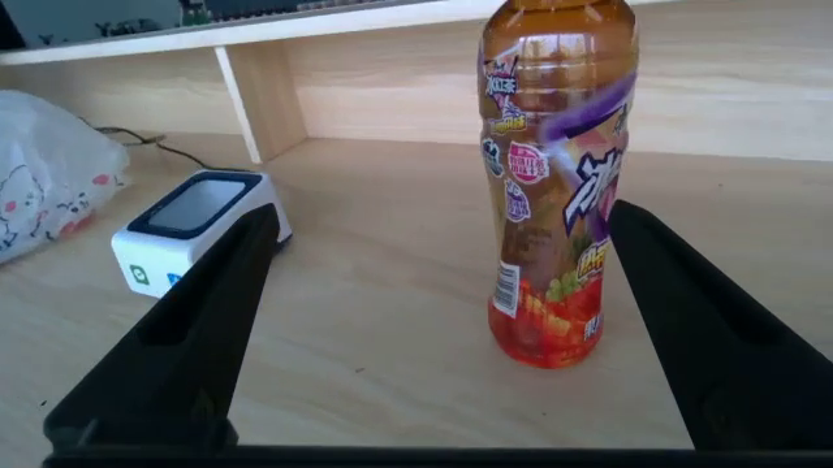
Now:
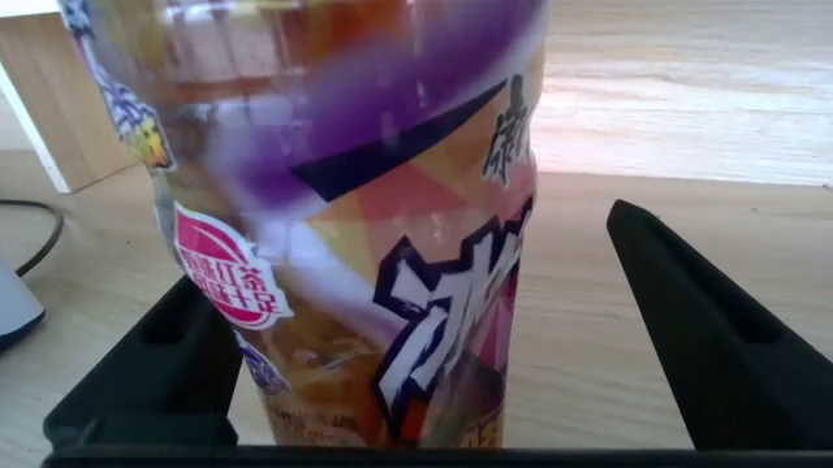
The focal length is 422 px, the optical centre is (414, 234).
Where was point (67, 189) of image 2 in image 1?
[259, 160]
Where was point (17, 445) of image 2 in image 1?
[300, 300]
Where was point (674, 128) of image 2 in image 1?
[739, 114]
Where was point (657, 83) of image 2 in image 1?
[725, 79]
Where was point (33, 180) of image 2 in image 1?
[232, 155]
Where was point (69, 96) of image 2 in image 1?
[266, 94]
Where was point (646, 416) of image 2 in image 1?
hidden
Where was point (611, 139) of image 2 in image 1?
[683, 124]
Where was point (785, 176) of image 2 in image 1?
out of view
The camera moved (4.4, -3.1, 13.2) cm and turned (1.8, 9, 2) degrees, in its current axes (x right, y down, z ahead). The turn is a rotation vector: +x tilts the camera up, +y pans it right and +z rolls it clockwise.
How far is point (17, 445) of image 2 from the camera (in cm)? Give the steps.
Match in image 1: (300, 300)
Lens distortion: small
Corrected for the turn = (300, 300) rotated by (-1.8, -9, -2) degrees = (227, 323)
Parallax in x = 227 - 17 = 210 px
Pixels from centre = 227 - 414 = -187 px
Depth = (focal length * move right - pixels from centre * move ahead) / parallax = (422 * 4.4 - (-187) * 13.2) / 210 = (1856.8 - (-2468.4)) / 210 = 4325.2 / 210 = 20.6 cm
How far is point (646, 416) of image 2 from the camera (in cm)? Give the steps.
Match in image 1: hidden, so can't triangulate
Depth by eye ~ 18.8 cm
